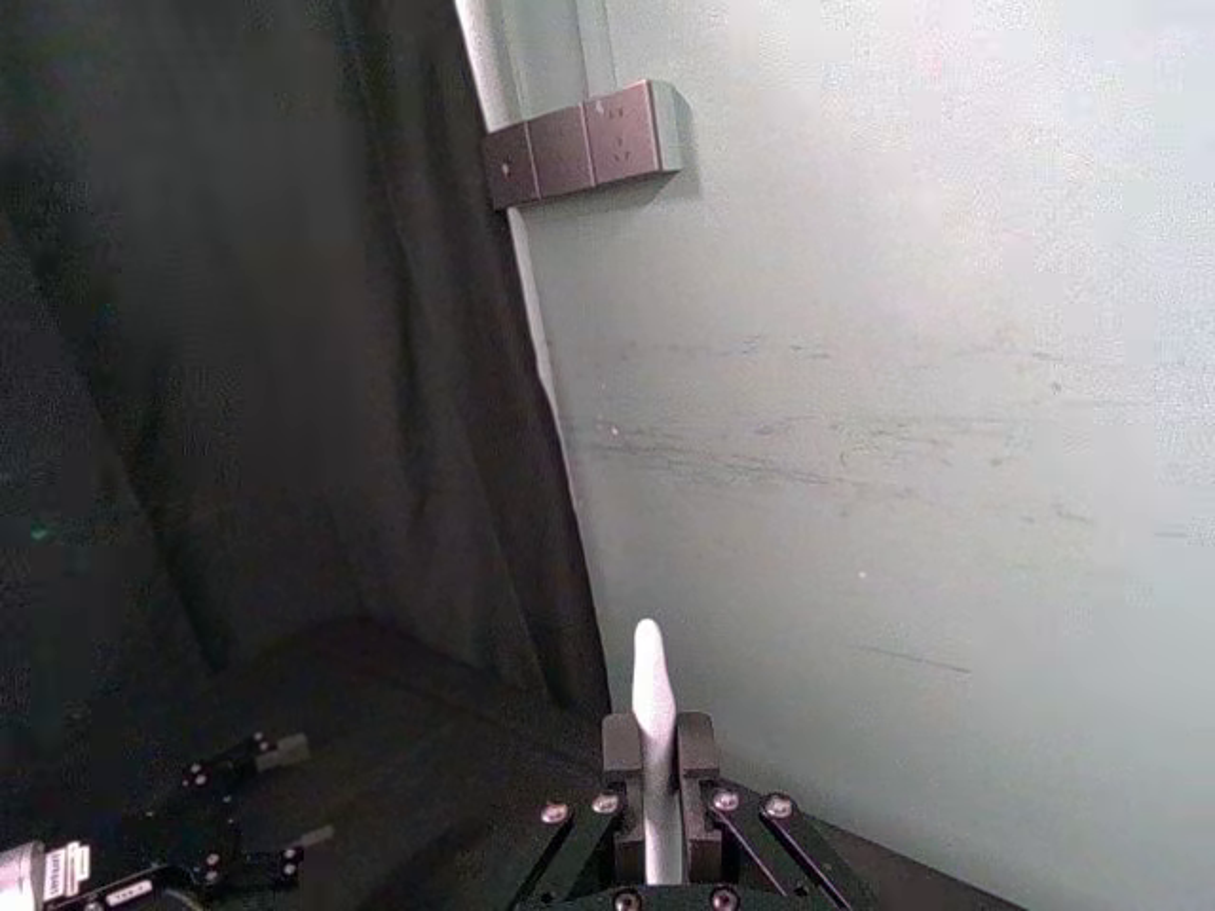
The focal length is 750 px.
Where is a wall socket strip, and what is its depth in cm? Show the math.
Location: (579, 143)
Opposite edges: (576, 106), (593, 188)
Size in the image = √((593 − 576)² + (188 − 106)²) = 84 px
Actual size ≈ 8.5 cm
Depth = focal length × actual size / size in the image = 750 × 8.5 / 84 = 75.9 cm
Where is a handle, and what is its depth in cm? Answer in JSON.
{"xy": [655, 762], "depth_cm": 14.8}
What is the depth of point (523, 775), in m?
0.630
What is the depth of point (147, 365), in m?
0.790
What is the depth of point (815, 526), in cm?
81.1
